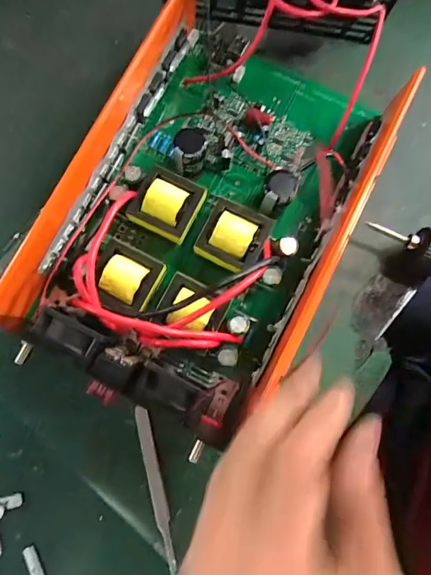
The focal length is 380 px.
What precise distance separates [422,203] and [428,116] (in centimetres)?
7.7

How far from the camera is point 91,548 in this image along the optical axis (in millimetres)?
288

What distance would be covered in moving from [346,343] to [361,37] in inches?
10.66

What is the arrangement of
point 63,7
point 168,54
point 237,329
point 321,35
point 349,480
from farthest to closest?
point 63,7 > point 321,35 > point 168,54 > point 237,329 > point 349,480

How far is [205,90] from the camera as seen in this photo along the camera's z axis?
0.322 metres

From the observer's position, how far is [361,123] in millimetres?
326

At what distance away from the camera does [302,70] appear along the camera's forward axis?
38.4 cm

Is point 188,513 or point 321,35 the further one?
point 321,35

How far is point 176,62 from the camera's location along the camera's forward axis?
0.310 m

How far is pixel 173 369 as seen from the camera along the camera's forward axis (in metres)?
0.293

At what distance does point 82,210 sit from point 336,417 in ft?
0.755

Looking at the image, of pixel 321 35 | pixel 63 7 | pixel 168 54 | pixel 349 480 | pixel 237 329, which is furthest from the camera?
pixel 63 7

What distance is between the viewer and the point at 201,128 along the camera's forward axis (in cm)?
32.1

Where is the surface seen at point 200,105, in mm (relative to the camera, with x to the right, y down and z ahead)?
(-14, -158, 326)

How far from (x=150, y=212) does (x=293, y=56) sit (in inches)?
8.85

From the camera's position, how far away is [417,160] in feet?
1.115

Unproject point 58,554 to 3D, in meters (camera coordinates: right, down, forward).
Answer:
(-0.121, 0.203, 0.286)

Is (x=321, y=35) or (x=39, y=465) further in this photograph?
(x=321, y=35)

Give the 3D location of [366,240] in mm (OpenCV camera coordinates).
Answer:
(125, -40, 327)

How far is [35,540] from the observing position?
286 mm

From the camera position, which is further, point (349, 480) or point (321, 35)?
point (321, 35)

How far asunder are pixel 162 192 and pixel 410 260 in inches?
7.88
